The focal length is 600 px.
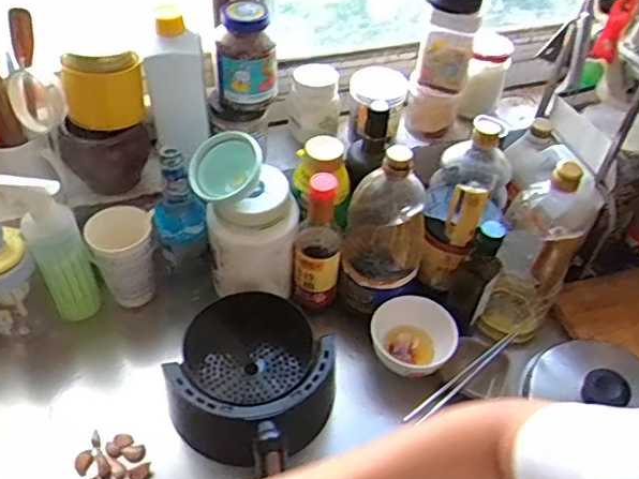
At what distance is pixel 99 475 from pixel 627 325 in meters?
0.780

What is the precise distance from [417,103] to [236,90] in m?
0.300

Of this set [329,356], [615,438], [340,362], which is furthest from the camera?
[340,362]

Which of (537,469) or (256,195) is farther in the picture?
(256,195)

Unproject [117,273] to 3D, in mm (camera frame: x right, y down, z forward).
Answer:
(-275, 47, 820)

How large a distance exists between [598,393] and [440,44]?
51.4cm

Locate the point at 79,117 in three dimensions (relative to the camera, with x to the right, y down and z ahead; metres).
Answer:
(-0.306, -0.156, 0.770)

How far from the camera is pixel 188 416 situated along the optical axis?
736mm

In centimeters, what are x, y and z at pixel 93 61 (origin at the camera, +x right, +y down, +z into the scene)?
(-27.5, -21.7, 73.6)

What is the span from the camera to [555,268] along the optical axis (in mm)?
822

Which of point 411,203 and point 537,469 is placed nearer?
point 537,469

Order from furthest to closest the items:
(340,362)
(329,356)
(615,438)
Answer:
(340,362) > (329,356) > (615,438)

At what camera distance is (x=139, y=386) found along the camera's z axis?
105.0cm

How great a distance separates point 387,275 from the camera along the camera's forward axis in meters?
0.840

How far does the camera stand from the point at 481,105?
38.18 inches

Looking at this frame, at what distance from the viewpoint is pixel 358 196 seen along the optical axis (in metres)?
0.777

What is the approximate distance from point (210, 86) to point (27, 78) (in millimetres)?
237

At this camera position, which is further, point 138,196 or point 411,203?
point 138,196

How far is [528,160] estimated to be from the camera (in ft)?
2.930

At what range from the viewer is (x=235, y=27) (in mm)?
749

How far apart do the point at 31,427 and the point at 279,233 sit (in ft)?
2.040

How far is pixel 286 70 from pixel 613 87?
478 mm

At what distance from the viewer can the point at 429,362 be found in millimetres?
804
